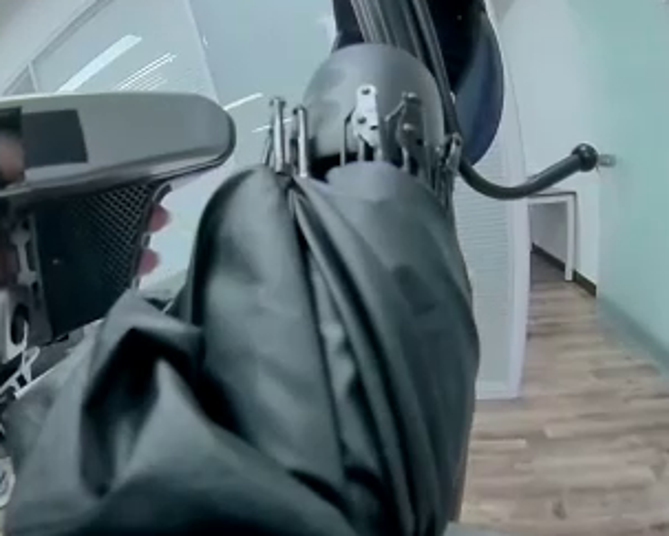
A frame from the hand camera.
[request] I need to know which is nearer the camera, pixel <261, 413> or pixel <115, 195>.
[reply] pixel <261, 413>
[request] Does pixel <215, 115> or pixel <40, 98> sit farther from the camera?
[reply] pixel <215, 115>
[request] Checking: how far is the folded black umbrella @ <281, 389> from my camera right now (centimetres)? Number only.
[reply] 6.4
